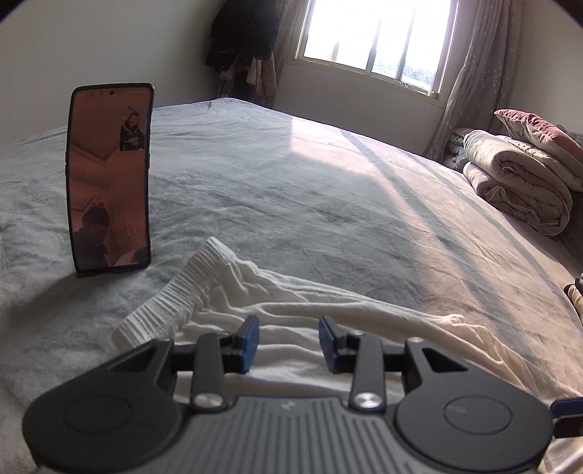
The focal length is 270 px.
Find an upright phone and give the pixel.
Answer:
(109, 179)

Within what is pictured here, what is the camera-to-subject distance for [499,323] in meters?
0.255

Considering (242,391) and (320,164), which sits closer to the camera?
(242,391)

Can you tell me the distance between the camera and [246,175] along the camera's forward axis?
44.1 centimetres

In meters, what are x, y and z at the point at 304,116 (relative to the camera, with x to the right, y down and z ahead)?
(0.157, -1.314, 2.323)

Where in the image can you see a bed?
[291,182]

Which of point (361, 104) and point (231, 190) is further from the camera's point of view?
point (361, 104)

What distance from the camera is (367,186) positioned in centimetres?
55.5

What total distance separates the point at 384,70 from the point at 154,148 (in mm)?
2484

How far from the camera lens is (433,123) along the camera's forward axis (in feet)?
6.563

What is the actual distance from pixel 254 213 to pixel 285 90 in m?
2.432

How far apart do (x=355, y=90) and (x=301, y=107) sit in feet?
1.733

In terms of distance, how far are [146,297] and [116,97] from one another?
16.8 centimetres

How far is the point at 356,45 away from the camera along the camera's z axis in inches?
77.27

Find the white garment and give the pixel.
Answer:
(291, 302)

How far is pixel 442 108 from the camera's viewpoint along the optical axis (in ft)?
6.236

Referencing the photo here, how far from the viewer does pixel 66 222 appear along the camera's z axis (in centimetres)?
23.9

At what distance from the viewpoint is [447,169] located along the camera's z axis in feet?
4.046

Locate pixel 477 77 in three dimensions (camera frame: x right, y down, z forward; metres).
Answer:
(1.636, -1.548, 1.525)

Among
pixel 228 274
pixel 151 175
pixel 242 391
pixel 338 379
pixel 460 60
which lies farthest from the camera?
pixel 460 60
